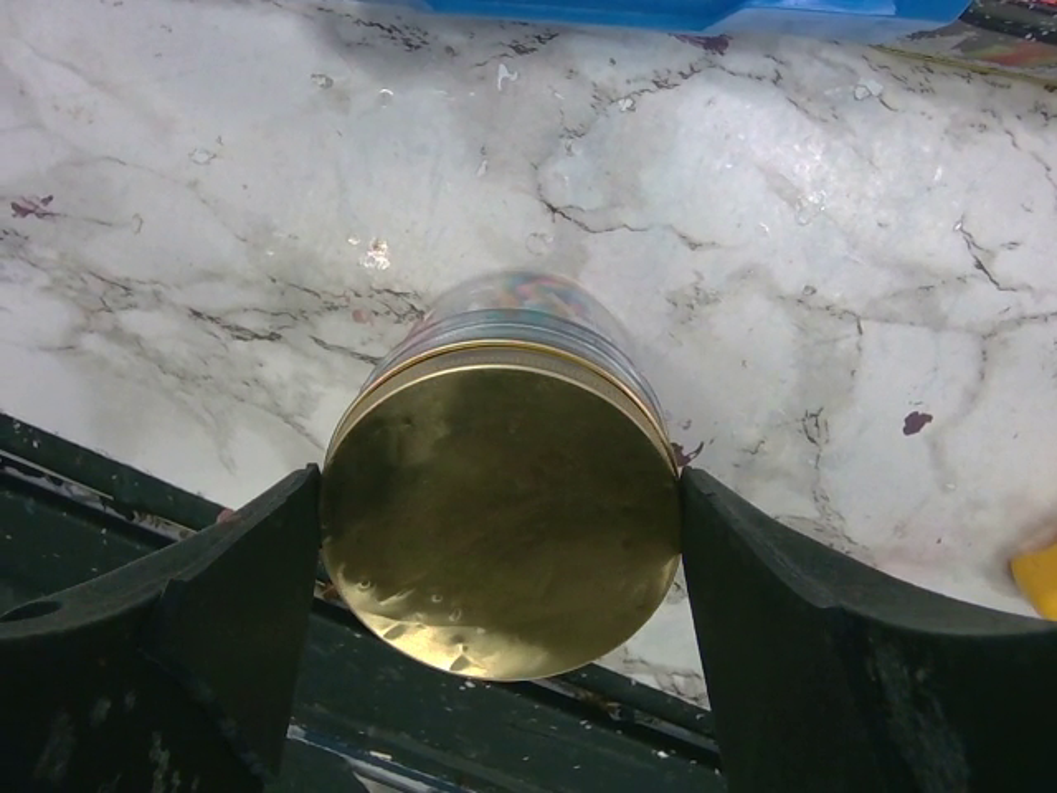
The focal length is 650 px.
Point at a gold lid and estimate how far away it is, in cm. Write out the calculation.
Location: (501, 504)
Edge pixels: (322, 524), (676, 501)
Span in the image = √((676 − 322)² + (524 − 501)²) = 355 px
Real span ≈ 7.6 cm
Depth = focal length × real span ÷ span in the image = 650 × 7.6 ÷ 355 = 13.9 cm
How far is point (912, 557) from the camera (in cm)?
23.3
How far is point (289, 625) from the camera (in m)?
0.121
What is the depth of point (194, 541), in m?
0.103
